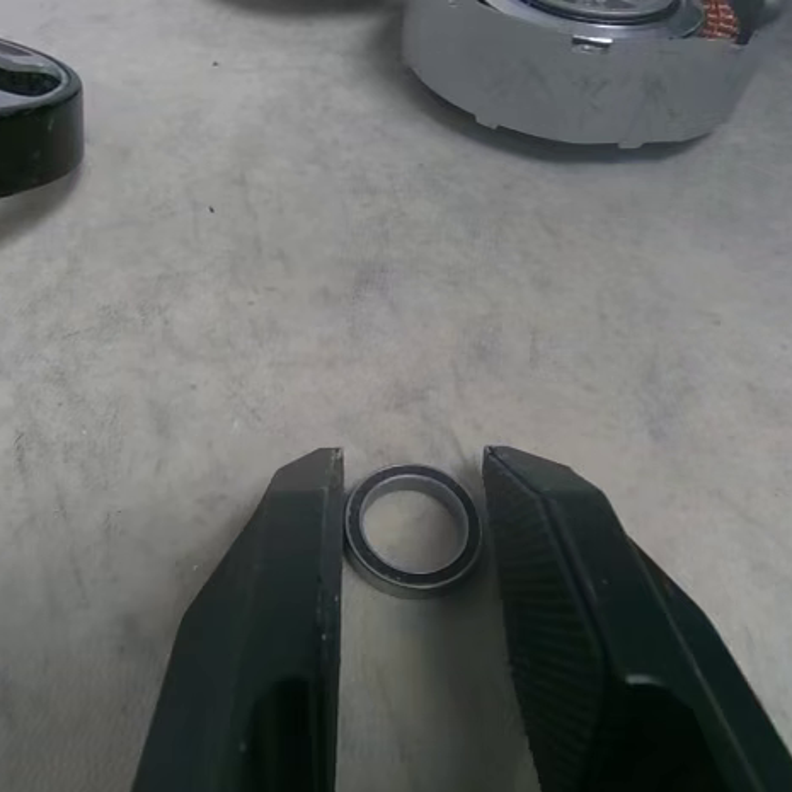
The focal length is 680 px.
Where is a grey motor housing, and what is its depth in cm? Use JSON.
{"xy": [552, 68], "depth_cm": 14.7}
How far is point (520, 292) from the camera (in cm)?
13.0
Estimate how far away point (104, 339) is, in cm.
11.6
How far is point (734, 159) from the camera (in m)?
0.163
